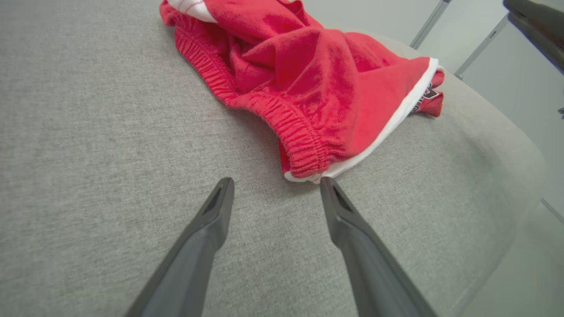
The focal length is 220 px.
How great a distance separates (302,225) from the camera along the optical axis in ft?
0.42

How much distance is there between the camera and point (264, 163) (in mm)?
141

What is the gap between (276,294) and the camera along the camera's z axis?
0.10m

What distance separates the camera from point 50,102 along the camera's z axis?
0.372 ft

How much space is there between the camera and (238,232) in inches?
4.39

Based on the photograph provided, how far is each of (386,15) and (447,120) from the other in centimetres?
81.0

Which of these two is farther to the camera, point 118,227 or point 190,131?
point 190,131

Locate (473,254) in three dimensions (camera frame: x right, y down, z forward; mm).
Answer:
(149, 68, 162)

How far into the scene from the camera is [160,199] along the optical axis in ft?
0.35

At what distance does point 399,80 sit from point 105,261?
0.22 meters

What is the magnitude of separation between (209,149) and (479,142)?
0.34 metres

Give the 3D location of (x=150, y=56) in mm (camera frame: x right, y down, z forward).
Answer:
(-104, -87, 166)

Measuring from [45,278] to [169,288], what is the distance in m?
0.06

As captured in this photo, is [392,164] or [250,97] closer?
[250,97]

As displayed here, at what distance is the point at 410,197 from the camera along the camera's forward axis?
0.17 metres

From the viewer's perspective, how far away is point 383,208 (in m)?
0.16

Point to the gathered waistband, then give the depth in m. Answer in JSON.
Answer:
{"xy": [273, 115], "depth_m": 0.113}

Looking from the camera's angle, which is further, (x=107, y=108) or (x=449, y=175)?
(x=449, y=175)
